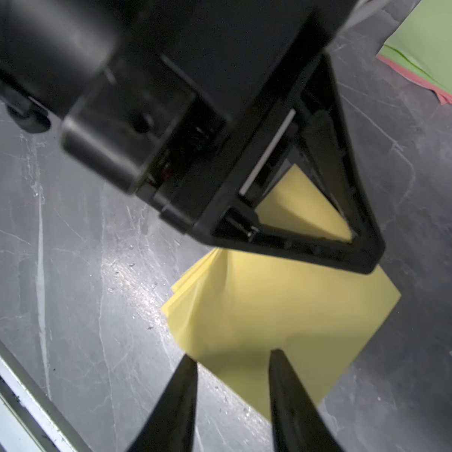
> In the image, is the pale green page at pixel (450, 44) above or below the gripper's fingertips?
Above.
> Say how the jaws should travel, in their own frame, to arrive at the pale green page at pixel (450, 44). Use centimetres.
17.3cm to the right, then 11.4cm up, then 17.4cm forward.
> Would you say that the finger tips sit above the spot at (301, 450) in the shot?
Yes.
